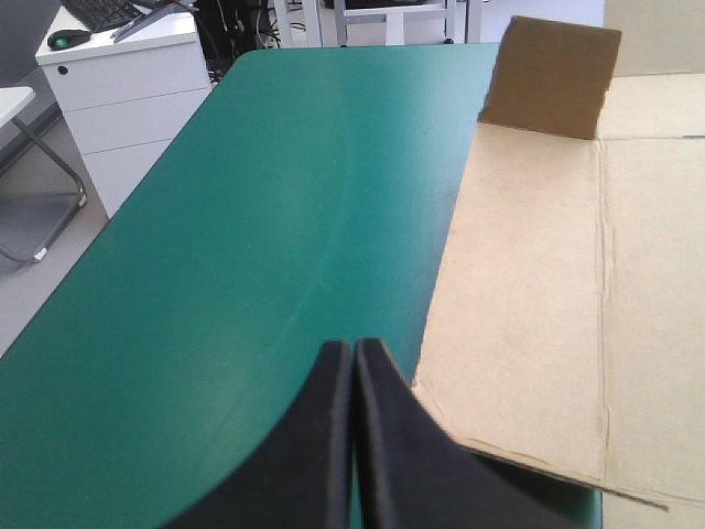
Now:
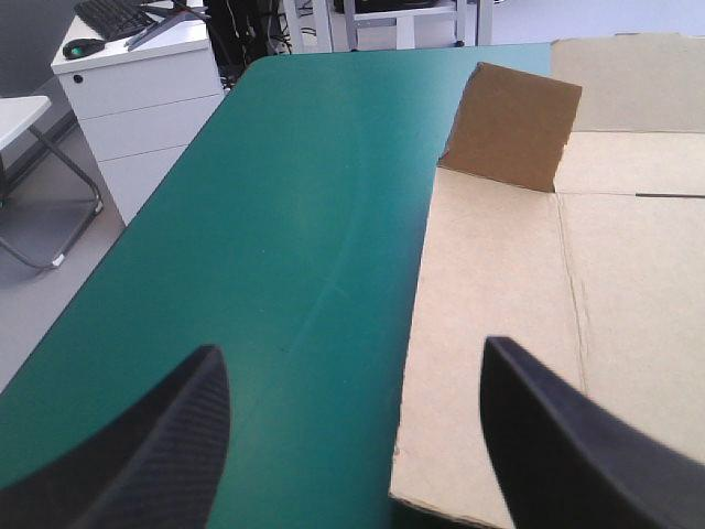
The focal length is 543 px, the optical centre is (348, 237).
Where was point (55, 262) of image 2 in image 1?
[37, 256]
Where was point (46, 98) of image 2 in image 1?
[30, 89]
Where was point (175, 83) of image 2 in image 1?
[162, 76]
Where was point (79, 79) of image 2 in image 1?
[64, 71]
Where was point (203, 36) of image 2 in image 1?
[191, 29]
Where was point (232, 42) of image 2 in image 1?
[221, 35]
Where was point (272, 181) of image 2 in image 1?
[259, 175]
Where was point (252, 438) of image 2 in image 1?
[235, 433]
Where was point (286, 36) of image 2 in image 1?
[275, 31]
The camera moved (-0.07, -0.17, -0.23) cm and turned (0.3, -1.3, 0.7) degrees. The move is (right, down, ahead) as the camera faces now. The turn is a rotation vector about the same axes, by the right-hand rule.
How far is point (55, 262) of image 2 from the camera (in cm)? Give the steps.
In image 1: (37, 256)
Lens distortion: small
Without the rotation = (37, 256) rotated by (-0.3, 1.3, -0.7) degrees = (53, 262)
Parallax in x = 53 - 55 = -2 px, too small to triangulate
Estimated depth ≈ 177.9 cm
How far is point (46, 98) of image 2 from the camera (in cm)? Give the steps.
In image 1: (30, 89)
Lens distortion: small
Without the rotation = (30, 89) rotated by (-0.3, 1.3, -0.7) degrees = (45, 98)
Parallax in x = 45 - 46 = -1 px, too small to triangulate
Estimated depth ≈ 162.6 cm
